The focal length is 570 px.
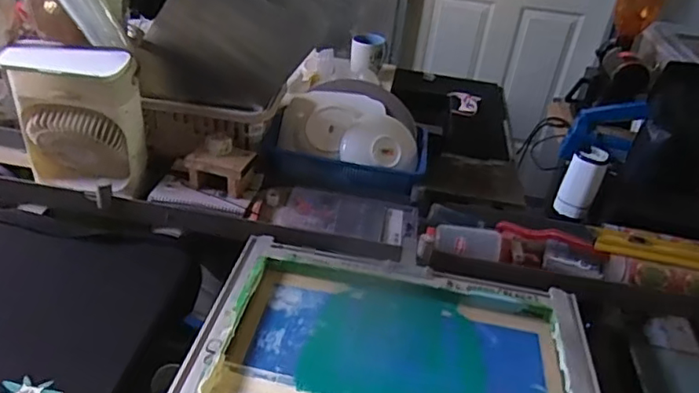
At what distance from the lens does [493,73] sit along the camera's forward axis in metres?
2.622

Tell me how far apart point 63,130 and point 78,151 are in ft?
0.159

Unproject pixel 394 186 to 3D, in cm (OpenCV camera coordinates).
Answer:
(8.6, -1.9, 108.7)

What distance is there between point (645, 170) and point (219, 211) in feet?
2.892

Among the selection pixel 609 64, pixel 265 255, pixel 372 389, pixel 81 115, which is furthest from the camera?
pixel 609 64

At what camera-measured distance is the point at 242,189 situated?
3.480ft

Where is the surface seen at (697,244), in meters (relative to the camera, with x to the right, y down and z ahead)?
(0.629, 0.086, 1.029)

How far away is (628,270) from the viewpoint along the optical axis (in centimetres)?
95.5

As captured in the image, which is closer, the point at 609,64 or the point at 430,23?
the point at 609,64

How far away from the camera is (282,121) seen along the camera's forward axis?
122.7cm

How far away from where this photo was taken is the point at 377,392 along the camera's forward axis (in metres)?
0.757

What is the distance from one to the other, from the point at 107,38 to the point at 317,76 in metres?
0.518

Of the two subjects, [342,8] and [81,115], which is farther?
[342,8]

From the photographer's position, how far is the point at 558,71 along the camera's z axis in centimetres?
252.6

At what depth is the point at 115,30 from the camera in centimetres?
101.2

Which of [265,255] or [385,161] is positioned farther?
[385,161]

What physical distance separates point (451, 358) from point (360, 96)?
1.980ft

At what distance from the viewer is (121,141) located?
104.3 cm

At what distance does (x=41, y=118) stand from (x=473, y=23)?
197.5cm

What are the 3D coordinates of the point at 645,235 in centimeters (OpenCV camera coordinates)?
(53.4, 7.0, 102.8)

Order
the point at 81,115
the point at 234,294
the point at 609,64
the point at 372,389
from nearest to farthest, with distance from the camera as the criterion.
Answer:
the point at 372,389 < the point at 234,294 < the point at 81,115 < the point at 609,64

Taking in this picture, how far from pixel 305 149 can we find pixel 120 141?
1.153 feet

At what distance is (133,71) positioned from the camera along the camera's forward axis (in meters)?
0.992
